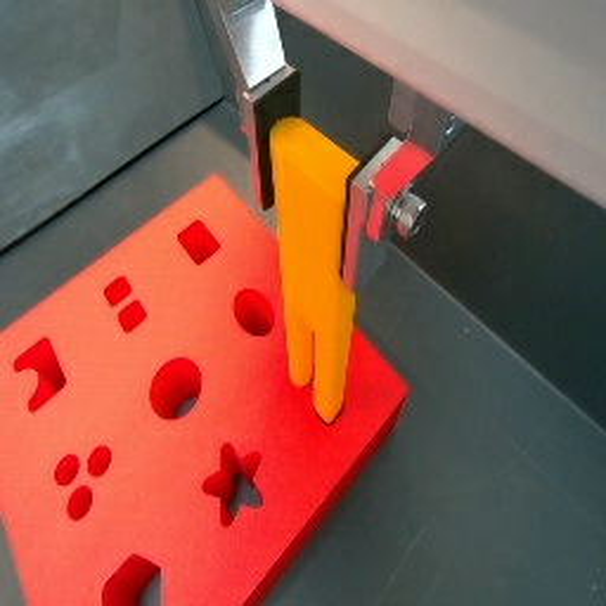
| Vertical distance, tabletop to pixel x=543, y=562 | 0.000 metres |
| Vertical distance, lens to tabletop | 0.276 metres |
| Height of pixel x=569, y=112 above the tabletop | 0.241 metres |
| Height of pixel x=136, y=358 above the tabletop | 0.048 metres |
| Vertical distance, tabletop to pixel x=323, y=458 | 0.047 metres |
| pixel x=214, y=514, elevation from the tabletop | 0.048 metres |
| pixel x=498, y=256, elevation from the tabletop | 0.047 metres |
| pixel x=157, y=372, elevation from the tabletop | 0.048 metres |
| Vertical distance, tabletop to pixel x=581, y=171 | 0.235 metres |
